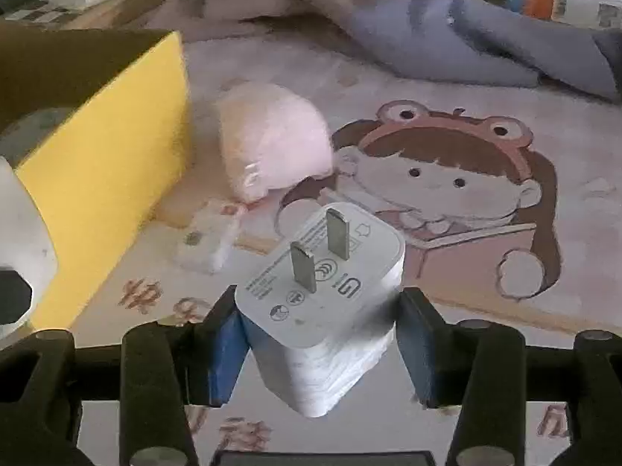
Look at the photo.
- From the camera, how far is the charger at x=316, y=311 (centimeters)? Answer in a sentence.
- Seen from the camera, the charger at x=316, y=311 lies at a depth of 11.8 cm.
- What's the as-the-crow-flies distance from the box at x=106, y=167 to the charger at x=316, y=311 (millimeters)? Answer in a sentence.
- Measured in 3D, the distance from the box at x=106, y=167 to the charger at x=316, y=311 is 273 mm.
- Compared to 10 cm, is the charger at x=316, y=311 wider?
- no
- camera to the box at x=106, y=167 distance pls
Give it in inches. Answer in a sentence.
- From where the picture was taken, the box at x=106, y=167 is about 13.7 in away.
